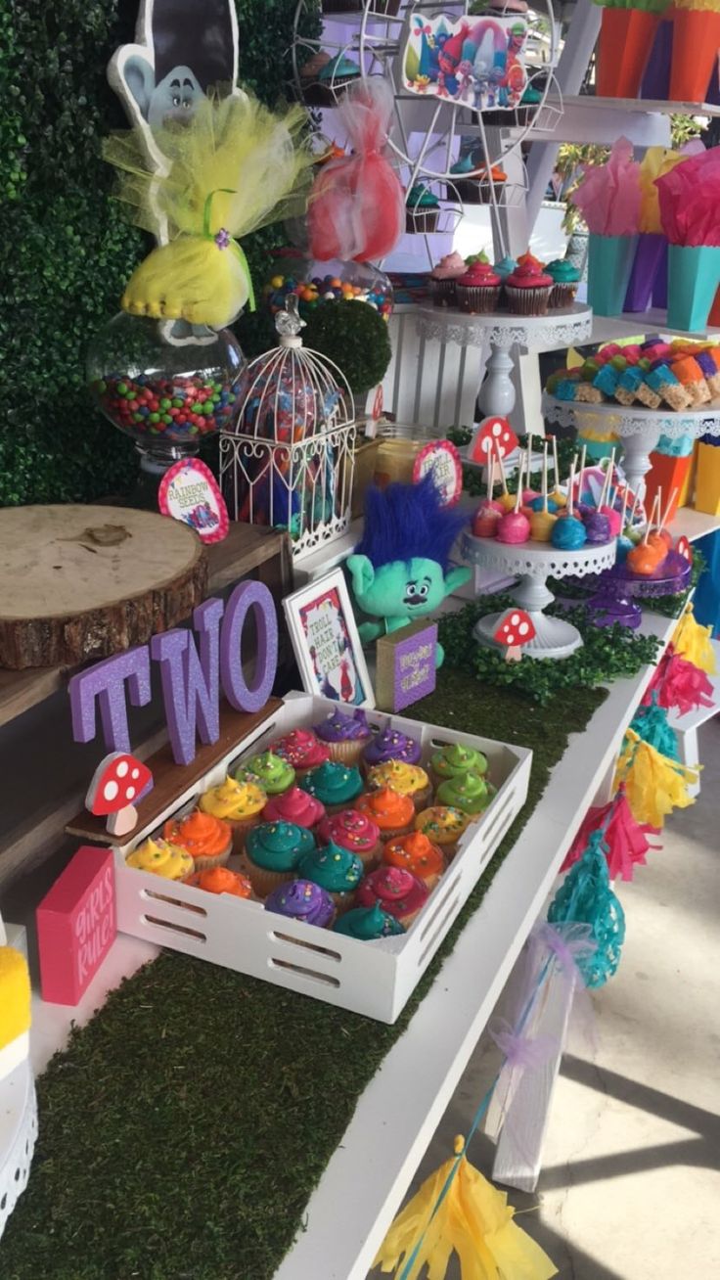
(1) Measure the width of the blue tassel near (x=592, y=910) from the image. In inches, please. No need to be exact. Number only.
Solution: 4
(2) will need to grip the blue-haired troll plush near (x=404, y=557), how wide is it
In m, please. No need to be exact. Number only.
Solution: 0.15
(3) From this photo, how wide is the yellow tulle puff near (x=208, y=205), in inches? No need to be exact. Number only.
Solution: 11
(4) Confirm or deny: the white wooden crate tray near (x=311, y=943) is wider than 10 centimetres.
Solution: yes
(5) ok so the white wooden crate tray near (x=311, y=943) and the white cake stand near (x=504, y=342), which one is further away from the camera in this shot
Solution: white cake stand
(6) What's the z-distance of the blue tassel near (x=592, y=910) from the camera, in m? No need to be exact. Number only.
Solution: 2.19
